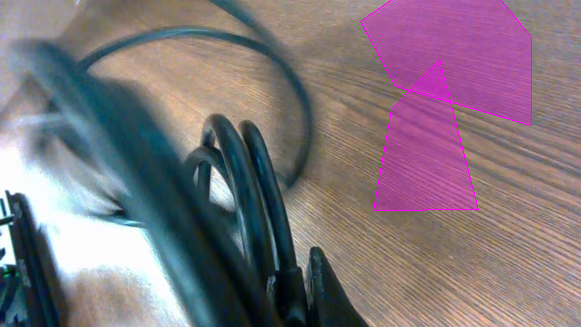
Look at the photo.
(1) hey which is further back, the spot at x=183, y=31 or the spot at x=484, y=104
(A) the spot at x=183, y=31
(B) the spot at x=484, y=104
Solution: (A)
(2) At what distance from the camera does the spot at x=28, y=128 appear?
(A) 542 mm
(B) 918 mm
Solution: (A)
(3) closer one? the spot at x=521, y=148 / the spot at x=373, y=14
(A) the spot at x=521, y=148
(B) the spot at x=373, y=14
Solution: (A)
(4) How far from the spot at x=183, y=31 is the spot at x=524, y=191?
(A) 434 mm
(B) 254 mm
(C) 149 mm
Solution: (A)
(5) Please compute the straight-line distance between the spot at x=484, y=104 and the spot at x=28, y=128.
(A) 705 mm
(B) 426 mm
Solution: (A)
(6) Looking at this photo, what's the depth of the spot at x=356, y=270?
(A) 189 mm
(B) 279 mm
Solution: (A)
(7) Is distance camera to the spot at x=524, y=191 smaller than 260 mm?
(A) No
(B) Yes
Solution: (B)
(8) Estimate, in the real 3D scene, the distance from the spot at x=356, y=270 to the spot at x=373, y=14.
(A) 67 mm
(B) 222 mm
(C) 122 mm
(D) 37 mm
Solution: (B)
